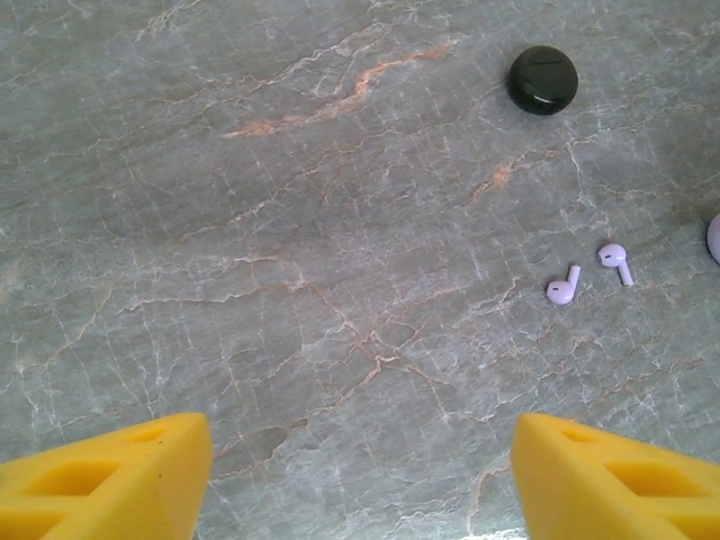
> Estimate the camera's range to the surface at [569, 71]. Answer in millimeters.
About 308 mm from the camera.
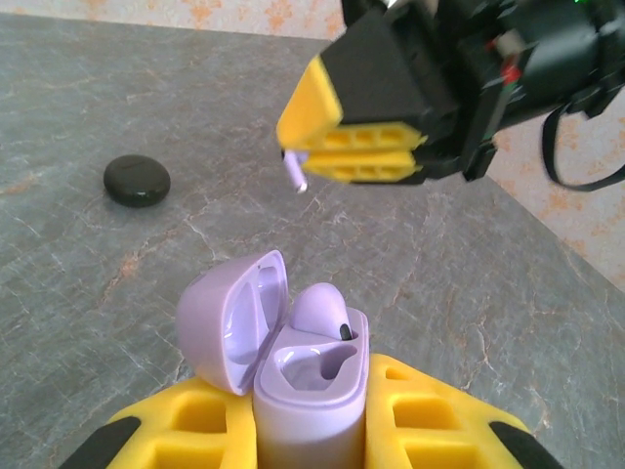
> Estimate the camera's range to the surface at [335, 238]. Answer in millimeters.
About 372 mm from the camera.
